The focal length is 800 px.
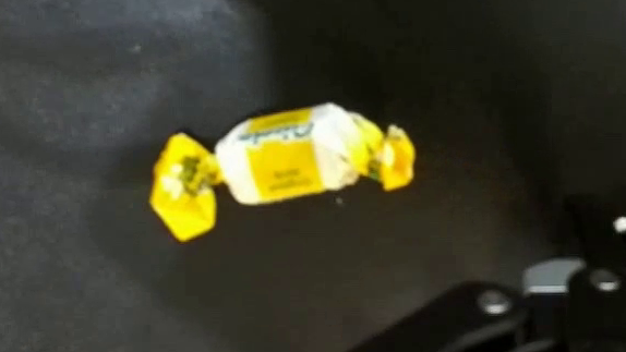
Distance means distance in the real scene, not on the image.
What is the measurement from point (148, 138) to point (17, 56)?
2.7 cm

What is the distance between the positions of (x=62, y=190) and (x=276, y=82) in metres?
0.05

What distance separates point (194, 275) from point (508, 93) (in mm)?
78

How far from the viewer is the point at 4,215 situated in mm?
177

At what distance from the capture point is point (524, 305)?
0.12 metres

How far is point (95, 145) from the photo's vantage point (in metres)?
0.17

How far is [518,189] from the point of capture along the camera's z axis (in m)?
0.17

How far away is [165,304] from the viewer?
0.18 metres

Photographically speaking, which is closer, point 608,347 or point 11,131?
point 608,347

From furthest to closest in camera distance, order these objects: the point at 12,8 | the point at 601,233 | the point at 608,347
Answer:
the point at 12,8
the point at 601,233
the point at 608,347

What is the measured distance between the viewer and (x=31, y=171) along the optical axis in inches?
6.82

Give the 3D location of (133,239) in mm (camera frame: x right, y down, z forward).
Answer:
(-37, 13, 179)

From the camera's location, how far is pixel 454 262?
181 mm

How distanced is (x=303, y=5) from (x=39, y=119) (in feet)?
0.18

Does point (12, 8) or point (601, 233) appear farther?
point (12, 8)

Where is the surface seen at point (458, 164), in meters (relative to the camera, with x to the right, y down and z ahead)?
(0.032, -0.003, 0.172)

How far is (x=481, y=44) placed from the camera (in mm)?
163

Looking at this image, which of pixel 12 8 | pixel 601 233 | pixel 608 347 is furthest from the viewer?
pixel 12 8

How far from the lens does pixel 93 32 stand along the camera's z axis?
6.42 inches

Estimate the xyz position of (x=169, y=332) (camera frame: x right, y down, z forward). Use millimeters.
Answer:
(-31, 35, 187)

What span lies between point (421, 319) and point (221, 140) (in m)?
0.07

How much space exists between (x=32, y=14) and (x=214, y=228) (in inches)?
2.11

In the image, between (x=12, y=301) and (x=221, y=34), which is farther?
(x=12, y=301)
